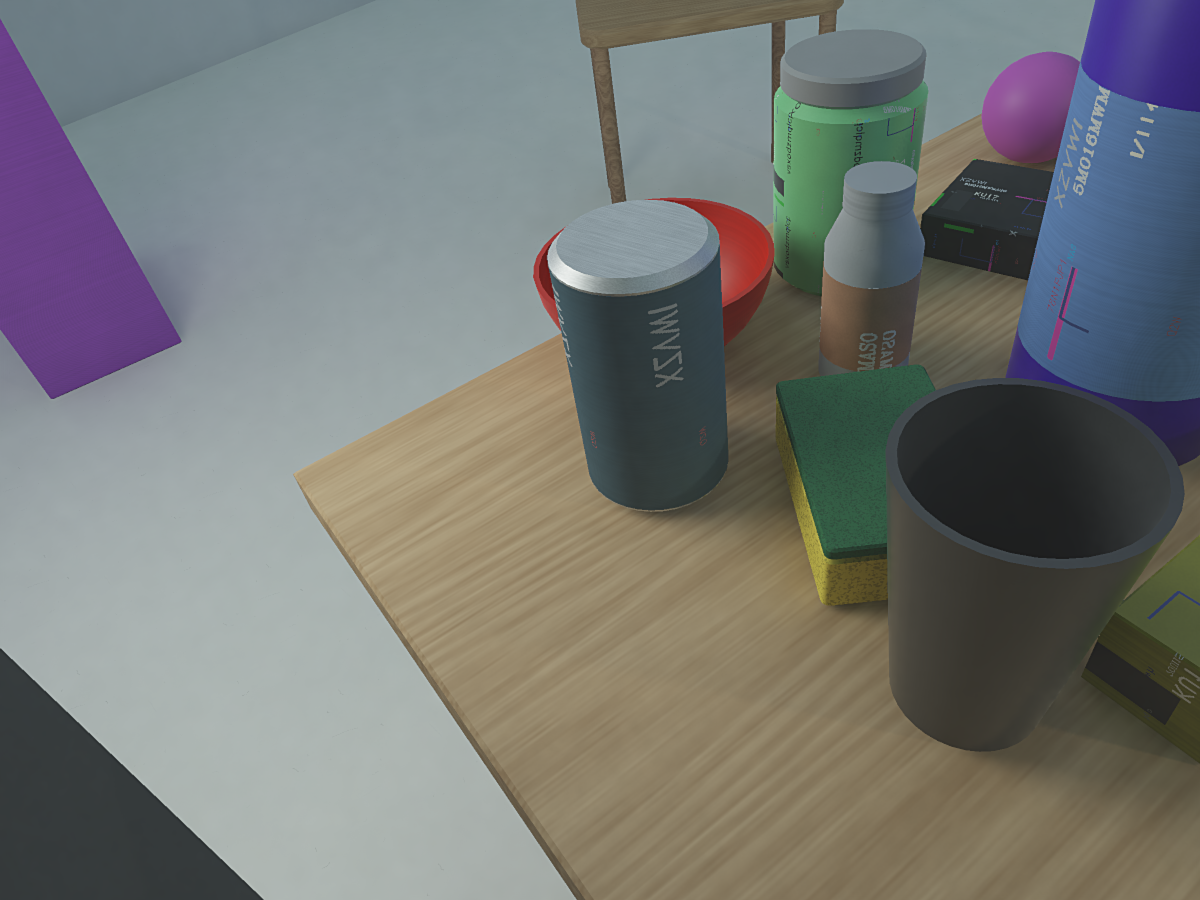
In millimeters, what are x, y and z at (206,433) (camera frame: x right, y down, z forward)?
(-692, -29, 1515)

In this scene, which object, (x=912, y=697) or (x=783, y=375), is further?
(x=783, y=375)

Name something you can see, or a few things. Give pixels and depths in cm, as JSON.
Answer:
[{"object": "ball", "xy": [1030, 106], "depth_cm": 53.0}, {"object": "bottle", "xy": [871, 272], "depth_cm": 38.0}]

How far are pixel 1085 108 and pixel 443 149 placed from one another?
7.156 feet

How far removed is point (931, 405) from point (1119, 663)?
0.376 feet

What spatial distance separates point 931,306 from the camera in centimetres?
47.3

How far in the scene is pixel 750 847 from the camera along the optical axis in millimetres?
276

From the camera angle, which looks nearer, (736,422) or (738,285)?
(736,422)

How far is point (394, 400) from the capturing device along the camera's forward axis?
4.966ft

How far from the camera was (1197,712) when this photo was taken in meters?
0.267

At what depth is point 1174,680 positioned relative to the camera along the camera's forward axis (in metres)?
0.269

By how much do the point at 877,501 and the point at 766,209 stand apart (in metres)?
1.614

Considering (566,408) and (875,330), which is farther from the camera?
(566,408)

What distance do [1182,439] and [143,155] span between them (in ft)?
9.341

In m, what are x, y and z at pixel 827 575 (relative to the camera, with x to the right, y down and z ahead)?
(0.086, 0.047, 0.325)

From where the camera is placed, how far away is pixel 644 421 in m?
0.347

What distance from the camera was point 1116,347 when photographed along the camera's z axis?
33.4cm

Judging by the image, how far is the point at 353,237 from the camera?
198.9cm
